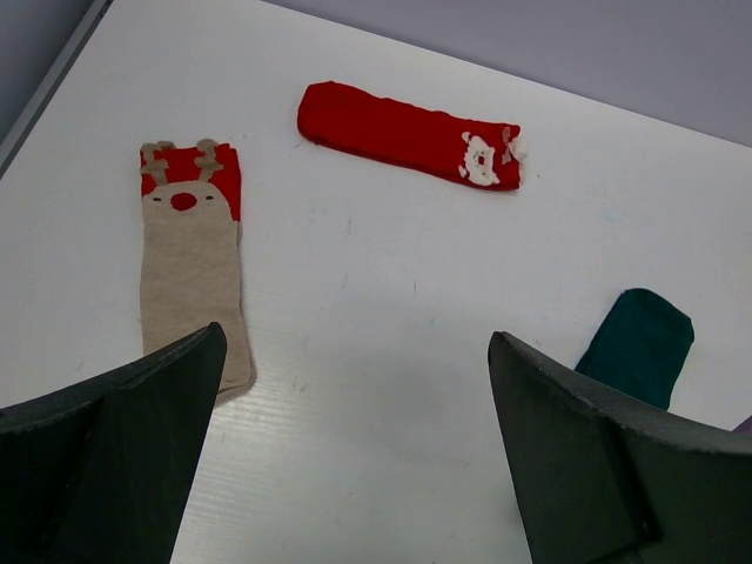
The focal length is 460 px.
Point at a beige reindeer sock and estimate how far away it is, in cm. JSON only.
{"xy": [189, 185], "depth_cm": 40.4}
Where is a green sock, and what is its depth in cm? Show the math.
Position in the image: (638, 349)
Edges: (601, 325), (682, 362)
Apparent span = √((682 − 601)² + (362 − 325)²) = 89 px
Real span ≈ 8.9 cm
Depth = focal length × real span ÷ apparent span = 460 × 8.9 ÷ 89 = 46.0 cm
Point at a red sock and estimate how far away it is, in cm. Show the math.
Position in the image: (474, 153)
Edges: (298, 110), (519, 162)
Apparent span = √((519 − 298)² + (162 − 110)²) = 227 px
Real span ≈ 23.6 cm
Depth = focal length × real span ÷ apparent span = 460 × 23.6 ÷ 227 = 47.8 cm
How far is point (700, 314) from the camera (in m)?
0.480
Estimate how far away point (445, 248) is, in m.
0.449
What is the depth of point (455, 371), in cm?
40.3
